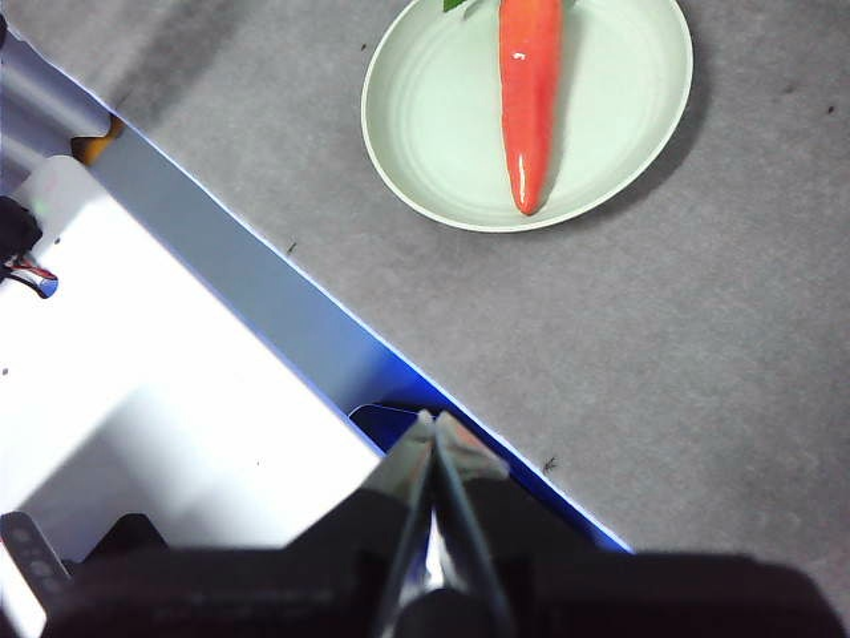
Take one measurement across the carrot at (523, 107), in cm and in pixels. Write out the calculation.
Physical span ≈ 3.1 cm
Opposite edges: (501, 107), (553, 107)
Span in pixels = 553 − 501 = 52 px
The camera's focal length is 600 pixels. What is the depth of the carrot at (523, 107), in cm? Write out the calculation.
Depth = focal length × physical span / span in pixels = 600 × 3.1 / 52 = 35.8 cm
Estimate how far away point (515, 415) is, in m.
0.331
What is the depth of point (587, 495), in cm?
31.0
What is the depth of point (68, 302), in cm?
44.1
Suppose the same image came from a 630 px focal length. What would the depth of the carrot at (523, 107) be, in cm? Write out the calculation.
Depth = focal length × physical span / span in pixels = 630 × 3.1 / 52 = 37.6 cm
